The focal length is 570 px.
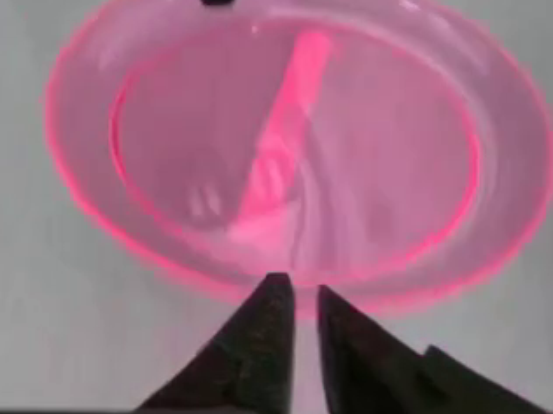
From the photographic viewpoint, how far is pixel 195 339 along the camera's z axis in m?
0.284

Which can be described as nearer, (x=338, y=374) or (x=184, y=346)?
(x=338, y=374)

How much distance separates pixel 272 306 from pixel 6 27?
15.43 inches

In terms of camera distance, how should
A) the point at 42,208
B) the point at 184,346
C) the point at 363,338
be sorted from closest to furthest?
the point at 363,338 < the point at 184,346 < the point at 42,208

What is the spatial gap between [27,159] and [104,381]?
5.82 inches

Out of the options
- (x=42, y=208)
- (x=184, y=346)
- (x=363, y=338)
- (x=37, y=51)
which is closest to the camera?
(x=363, y=338)

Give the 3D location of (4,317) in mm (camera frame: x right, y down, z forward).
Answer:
(-140, 57, 284)

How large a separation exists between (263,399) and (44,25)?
0.405m

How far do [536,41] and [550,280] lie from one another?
0.620 ft

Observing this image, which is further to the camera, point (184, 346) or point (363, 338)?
point (184, 346)

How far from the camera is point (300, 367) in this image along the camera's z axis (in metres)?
0.280

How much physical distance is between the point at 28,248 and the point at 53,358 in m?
0.066

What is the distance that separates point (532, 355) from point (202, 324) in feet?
0.542

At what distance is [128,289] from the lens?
0.296 meters

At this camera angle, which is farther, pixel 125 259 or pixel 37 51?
pixel 37 51

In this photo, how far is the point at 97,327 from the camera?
284 millimetres

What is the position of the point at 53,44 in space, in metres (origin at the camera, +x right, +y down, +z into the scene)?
(-0.158, -0.115, 0.388)

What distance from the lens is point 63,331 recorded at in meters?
0.282

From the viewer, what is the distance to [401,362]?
0.234ft

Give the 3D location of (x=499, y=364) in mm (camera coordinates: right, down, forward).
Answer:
(109, 77, 287)

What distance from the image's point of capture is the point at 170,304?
29.3 centimetres

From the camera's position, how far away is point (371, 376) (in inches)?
2.78

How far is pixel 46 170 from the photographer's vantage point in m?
0.332
